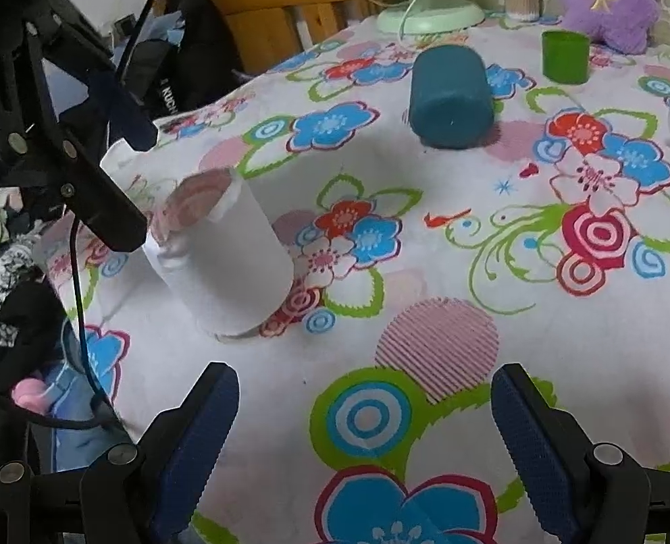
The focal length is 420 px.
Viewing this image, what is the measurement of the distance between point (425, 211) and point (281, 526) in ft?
0.653

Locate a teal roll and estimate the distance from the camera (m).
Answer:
[452,98], 0.265 m

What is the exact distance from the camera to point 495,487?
143 millimetres

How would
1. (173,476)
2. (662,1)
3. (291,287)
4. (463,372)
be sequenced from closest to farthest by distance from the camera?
(173,476)
(463,372)
(291,287)
(662,1)

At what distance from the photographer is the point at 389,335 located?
206 mm

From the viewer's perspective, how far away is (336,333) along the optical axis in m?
0.215

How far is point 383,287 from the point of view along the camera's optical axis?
227 mm

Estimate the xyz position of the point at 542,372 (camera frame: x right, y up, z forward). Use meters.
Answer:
(0.094, -0.047, 0.169)

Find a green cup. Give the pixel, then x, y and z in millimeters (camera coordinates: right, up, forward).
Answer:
[567,56], at (220, 208, 314)

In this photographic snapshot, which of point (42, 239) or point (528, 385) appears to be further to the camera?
point (42, 239)

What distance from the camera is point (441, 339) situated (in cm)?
19.6

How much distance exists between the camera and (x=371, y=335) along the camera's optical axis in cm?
20.9

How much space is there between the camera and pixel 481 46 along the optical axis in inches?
17.09

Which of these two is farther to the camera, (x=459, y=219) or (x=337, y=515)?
(x=459, y=219)

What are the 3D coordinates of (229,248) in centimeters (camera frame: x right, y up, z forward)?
(-4.9, 1.1, 18.8)

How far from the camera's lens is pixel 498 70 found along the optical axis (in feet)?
1.225

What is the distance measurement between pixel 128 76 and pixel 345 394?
1142mm

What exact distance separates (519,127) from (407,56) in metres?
0.222

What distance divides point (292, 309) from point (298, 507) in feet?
0.362

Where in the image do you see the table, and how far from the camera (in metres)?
(502,274), 0.211 metres
